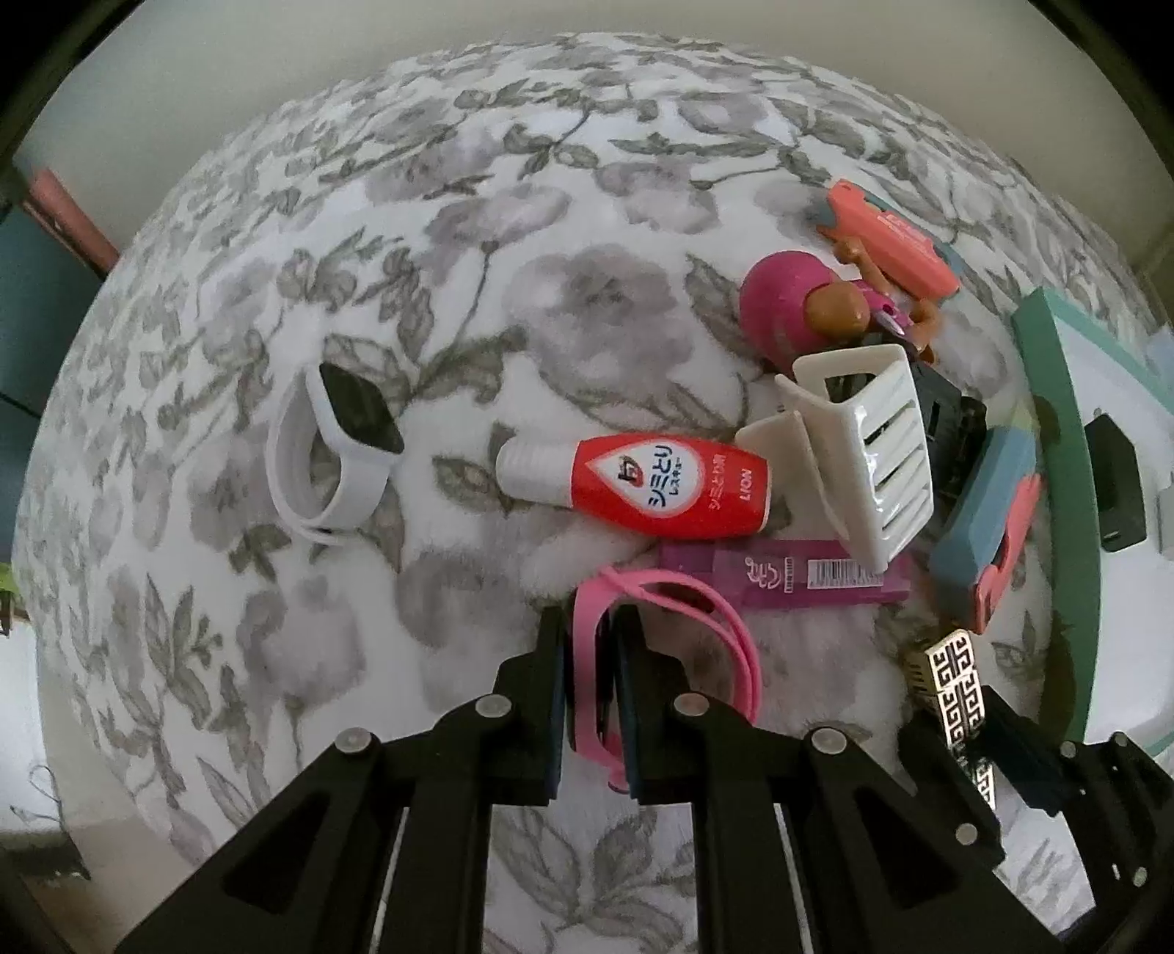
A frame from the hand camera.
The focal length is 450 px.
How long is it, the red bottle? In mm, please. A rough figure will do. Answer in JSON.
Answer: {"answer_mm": 75}
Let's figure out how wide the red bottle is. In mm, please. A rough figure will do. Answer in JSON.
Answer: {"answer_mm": 25}
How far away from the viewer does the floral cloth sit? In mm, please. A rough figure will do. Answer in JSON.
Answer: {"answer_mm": 166}
